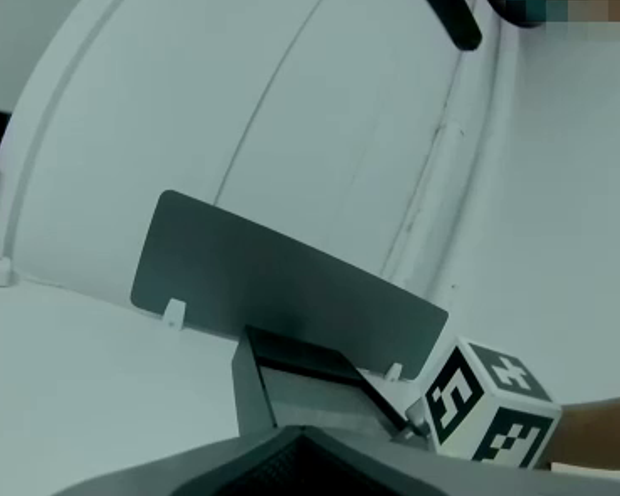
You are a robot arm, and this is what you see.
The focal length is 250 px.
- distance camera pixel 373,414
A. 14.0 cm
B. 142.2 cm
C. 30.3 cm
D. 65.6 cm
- C.
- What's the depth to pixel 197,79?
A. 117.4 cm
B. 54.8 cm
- B.
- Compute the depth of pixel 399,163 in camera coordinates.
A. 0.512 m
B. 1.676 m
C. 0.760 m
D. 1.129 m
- C.
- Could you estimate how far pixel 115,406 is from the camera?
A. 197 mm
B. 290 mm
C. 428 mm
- A.
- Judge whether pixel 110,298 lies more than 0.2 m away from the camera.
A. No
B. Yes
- B.
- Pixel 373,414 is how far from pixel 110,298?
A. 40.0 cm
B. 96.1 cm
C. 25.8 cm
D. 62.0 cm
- D.
